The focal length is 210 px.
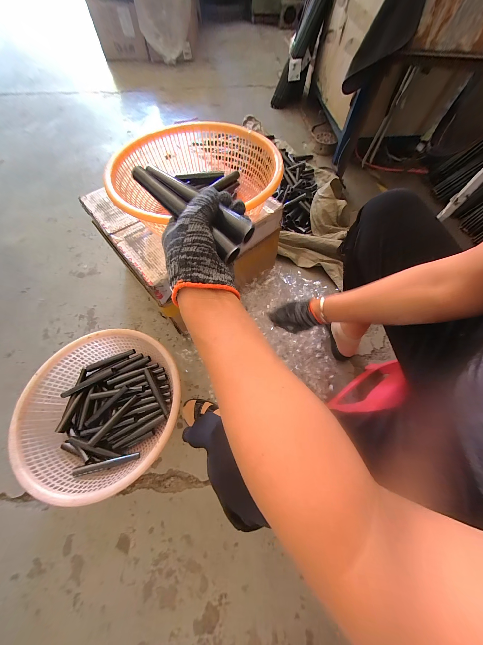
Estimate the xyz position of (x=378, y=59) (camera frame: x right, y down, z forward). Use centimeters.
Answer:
(47.2, -90.6, 71.1)

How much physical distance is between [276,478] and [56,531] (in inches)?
29.54

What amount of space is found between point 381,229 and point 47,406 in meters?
0.939

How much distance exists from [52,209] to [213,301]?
4.429 feet

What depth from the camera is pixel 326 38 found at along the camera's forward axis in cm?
120.3

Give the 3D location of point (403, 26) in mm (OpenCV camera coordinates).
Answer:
(512, -935, 652)

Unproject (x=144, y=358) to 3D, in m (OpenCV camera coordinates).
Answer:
(-0.312, 0.114, 0.658)

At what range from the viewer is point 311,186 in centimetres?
101.1

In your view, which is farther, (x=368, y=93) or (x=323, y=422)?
(x=368, y=93)

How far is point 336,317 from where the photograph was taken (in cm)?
43.3

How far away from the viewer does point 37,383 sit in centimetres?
55.6

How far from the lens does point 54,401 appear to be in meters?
0.595

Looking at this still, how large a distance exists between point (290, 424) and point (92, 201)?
2.627 ft

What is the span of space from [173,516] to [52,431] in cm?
39.9

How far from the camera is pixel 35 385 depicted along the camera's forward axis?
1.812 ft

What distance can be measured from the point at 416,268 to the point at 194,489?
2.316 feet

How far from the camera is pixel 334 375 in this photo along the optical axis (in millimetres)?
683

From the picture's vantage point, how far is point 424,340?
14.19 inches

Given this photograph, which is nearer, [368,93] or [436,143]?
[368,93]

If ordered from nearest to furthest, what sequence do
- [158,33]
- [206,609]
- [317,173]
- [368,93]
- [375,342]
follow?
1. [206,609]
2. [375,342]
3. [368,93]
4. [317,173]
5. [158,33]

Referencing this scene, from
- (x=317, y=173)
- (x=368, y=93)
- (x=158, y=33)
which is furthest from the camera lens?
(x=158, y=33)

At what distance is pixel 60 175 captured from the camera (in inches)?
44.78
